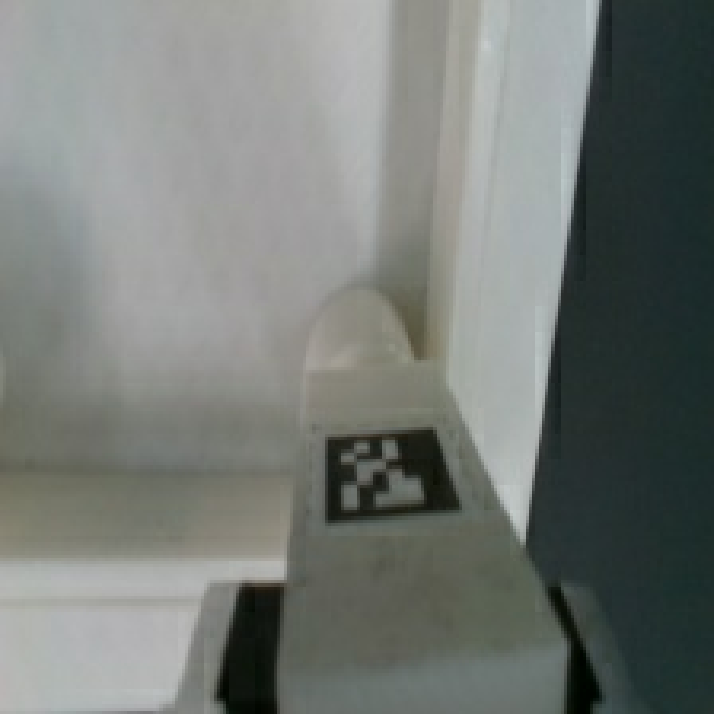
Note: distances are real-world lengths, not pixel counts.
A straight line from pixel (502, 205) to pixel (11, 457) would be 0.14m long.
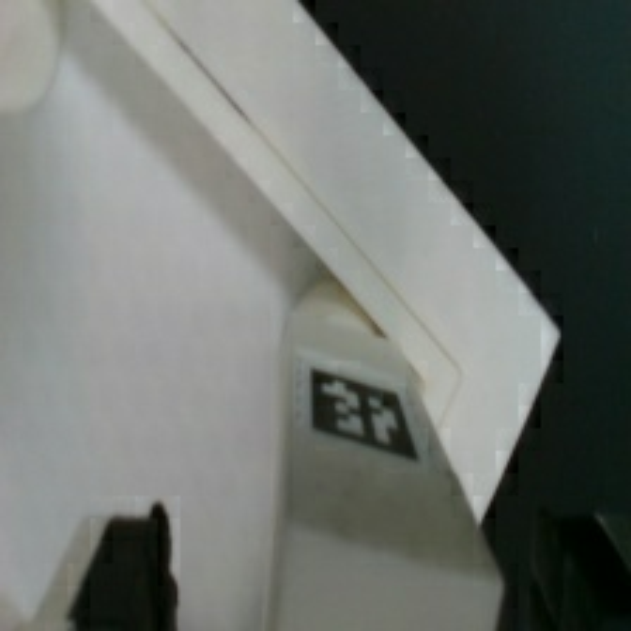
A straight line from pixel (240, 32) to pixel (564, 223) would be 0.12m long.
